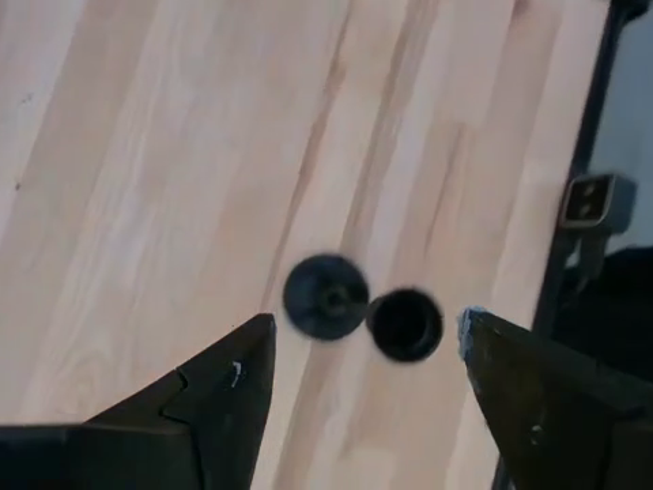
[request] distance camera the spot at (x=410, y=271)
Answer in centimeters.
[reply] 37 cm, roughly.
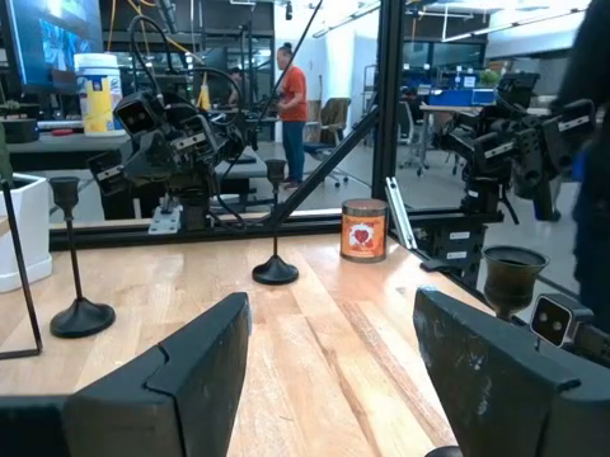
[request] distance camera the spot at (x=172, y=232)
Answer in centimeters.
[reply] 74 cm, roughly.
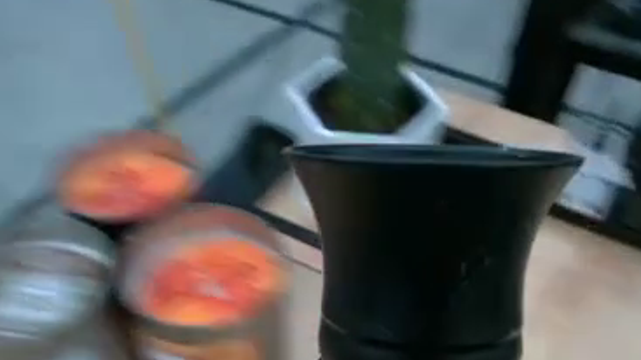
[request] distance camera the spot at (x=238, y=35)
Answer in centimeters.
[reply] 282 cm, roughly.
